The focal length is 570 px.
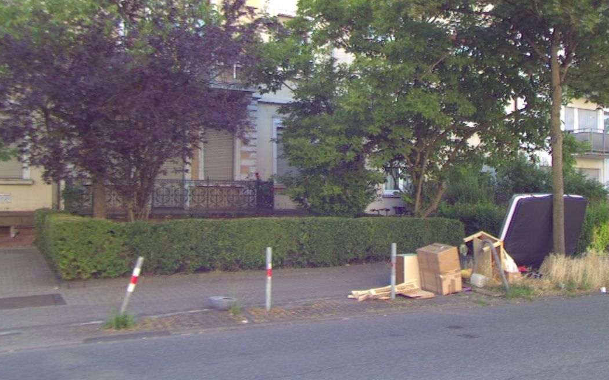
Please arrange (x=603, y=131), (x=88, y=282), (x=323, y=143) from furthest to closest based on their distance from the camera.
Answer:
(x=603, y=131)
(x=323, y=143)
(x=88, y=282)

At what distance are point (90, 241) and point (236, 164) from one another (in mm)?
8399

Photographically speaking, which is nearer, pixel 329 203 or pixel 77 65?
pixel 77 65

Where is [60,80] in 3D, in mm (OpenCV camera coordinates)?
(-3742, -1614, 8813)

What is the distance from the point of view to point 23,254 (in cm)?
1353

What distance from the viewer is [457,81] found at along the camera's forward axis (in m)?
14.7

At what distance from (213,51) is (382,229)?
18.7ft

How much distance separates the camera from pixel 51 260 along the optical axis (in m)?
10.3

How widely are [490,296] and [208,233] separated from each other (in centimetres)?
523

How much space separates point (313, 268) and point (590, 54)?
277 inches

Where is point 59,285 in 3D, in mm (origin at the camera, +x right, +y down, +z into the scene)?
(-4148, 1558, 9774)

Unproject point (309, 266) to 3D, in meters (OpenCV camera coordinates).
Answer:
(0.10, 1.56, 12.16)

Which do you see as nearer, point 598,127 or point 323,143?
point 323,143

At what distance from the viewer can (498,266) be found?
10.7m

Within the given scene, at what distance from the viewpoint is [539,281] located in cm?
1029

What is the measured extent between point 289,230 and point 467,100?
245 inches

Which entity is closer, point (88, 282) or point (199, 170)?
point (88, 282)

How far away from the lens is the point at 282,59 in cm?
1397

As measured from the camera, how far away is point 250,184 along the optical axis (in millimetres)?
16351

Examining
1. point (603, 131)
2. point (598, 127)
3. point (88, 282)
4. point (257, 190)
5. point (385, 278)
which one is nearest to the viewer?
point (88, 282)

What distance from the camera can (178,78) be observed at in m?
10.1

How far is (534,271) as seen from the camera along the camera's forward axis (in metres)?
11.0

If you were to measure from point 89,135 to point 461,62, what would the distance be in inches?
310
